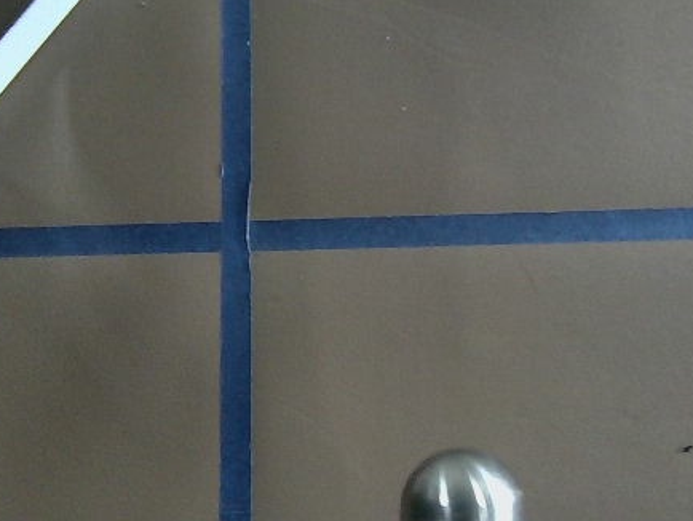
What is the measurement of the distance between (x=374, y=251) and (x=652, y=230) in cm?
8.5

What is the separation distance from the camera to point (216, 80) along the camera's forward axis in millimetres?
248

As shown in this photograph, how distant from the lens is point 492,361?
0.221 meters

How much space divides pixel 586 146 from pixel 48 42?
179 mm

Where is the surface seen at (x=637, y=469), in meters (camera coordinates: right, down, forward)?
(0.085, 0.061, 0.209)

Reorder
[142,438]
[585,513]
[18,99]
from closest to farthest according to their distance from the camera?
[585,513] < [142,438] < [18,99]

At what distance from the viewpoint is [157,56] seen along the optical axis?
253 mm

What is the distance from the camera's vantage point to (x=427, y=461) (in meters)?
0.216

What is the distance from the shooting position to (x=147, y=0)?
256 mm

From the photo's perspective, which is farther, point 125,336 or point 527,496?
point 125,336

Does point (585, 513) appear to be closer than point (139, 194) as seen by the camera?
Yes

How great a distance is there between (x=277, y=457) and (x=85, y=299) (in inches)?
3.15

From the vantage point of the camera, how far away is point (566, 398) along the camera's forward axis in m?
0.215

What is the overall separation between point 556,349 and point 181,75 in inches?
5.85

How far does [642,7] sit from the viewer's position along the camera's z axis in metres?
0.229

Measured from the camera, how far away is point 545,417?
21.5 cm

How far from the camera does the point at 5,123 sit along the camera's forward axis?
10.15 inches

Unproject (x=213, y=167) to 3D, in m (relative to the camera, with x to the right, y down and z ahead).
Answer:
(-0.042, -0.030, 0.245)

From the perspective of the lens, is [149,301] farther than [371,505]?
Yes

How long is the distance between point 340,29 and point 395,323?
96mm

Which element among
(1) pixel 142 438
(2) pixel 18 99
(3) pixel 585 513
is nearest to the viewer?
(3) pixel 585 513

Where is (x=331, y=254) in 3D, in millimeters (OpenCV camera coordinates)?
(-5, -2, 234)

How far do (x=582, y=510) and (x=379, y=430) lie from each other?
0.064m
